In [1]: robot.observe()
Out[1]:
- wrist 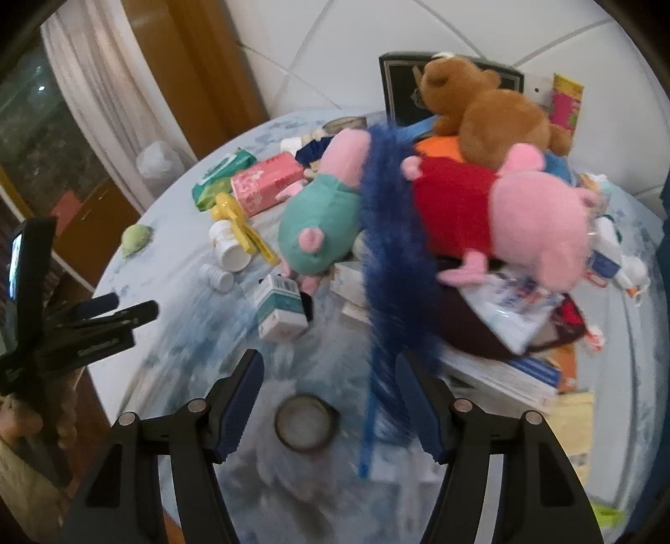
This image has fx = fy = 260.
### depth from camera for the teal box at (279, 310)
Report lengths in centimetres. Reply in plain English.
The teal box at (279, 310) sits about 23.2 cm away.

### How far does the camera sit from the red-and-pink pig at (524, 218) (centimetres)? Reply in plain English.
13.7 cm from the camera.

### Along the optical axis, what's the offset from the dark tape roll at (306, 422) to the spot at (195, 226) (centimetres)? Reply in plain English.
22.3 cm behind.

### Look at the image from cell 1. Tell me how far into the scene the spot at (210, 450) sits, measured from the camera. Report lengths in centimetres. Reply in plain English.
Roughly 5.7 cm.

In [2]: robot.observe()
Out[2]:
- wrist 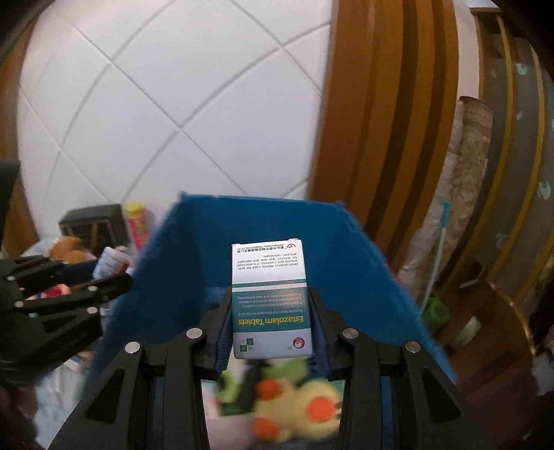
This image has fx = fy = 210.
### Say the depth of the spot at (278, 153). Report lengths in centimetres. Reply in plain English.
Somewhere near 66.2 cm.

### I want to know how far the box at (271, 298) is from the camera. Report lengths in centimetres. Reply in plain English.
Close to 9.6 cm.

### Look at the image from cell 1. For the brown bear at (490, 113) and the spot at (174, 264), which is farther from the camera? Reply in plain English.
The spot at (174, 264) is farther.

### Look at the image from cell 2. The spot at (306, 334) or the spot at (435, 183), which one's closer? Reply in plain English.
Going with the spot at (306, 334).

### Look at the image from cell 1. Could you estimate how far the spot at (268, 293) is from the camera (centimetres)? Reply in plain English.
The depth is 24.6 cm.

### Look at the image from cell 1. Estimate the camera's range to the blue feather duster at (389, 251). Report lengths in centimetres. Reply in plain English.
Approximately 19.9 cm.

